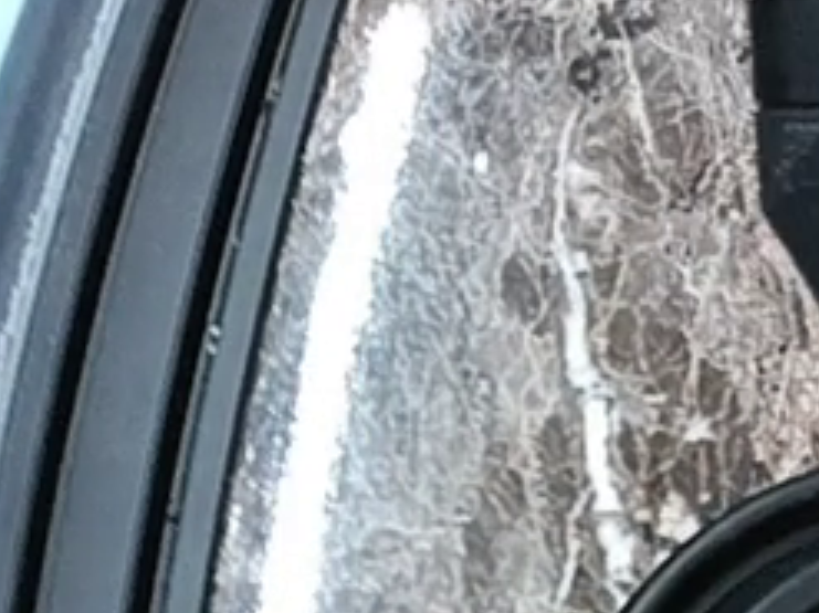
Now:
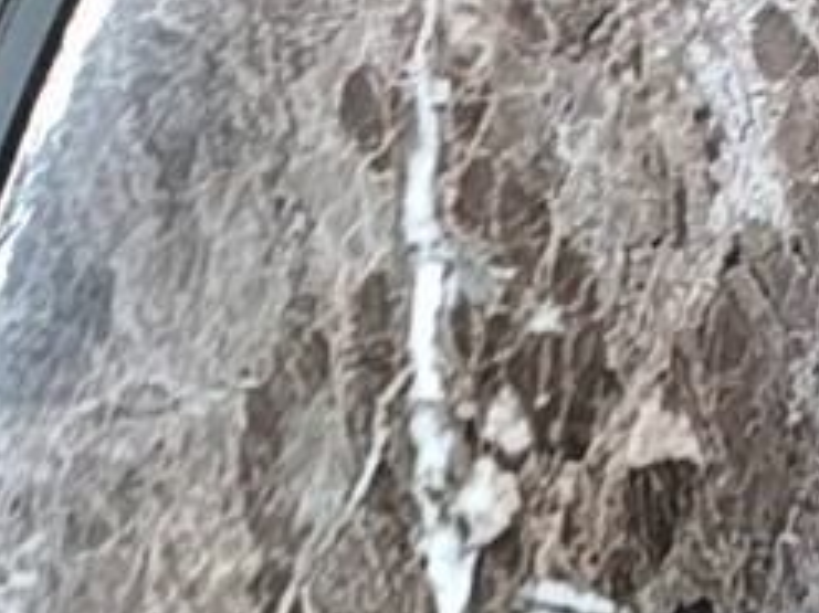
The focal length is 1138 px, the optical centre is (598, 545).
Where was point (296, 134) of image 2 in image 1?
[470, 317]
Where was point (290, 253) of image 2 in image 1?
[480, 412]
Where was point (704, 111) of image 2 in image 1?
hidden
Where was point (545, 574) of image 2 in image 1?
out of view
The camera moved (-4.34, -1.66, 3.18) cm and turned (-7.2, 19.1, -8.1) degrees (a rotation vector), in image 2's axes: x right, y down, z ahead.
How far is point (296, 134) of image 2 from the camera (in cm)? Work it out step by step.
In image 1: (470, 317)
Lens distortion: too large to triangulate
Depth by eye: about 18.2 cm
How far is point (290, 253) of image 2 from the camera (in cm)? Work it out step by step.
In image 1: (480, 412)
Lens distortion: too large to triangulate
Depth by eye: about 18.3 cm
